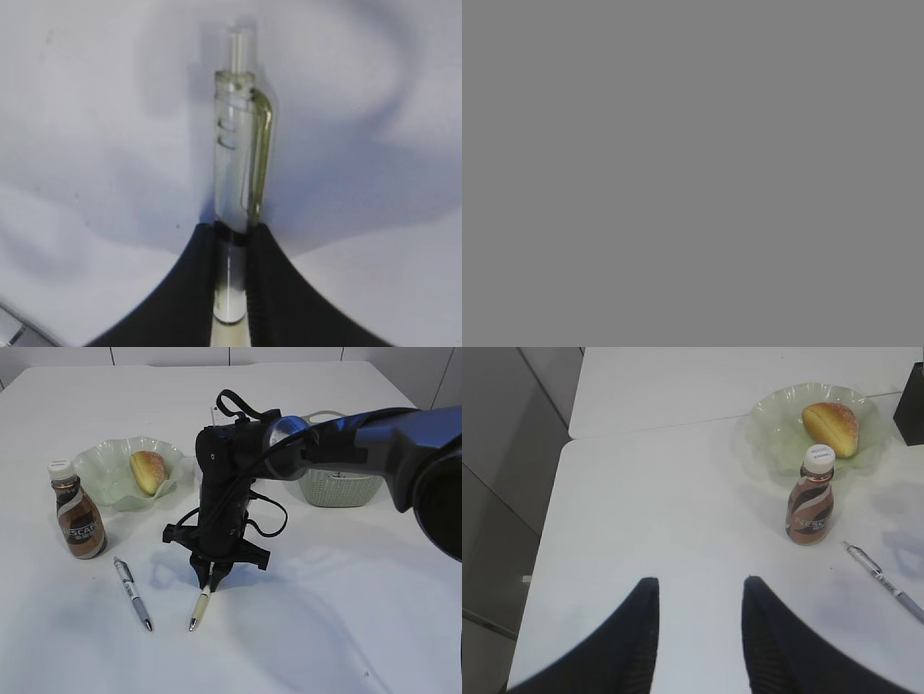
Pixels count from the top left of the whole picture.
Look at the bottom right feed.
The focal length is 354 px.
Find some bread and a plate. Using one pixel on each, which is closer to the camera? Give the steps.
Bread: pixel (831, 418), depth ≈ 56.7 cm
Plate: pixel (769, 427), depth ≈ 62.8 cm
Comparison: 56.7 < 62.8
Closer to the camera: bread
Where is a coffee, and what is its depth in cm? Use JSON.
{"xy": [810, 497], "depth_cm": 43.0}
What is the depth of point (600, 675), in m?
0.066
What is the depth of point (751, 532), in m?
0.537
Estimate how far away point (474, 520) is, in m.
1.040
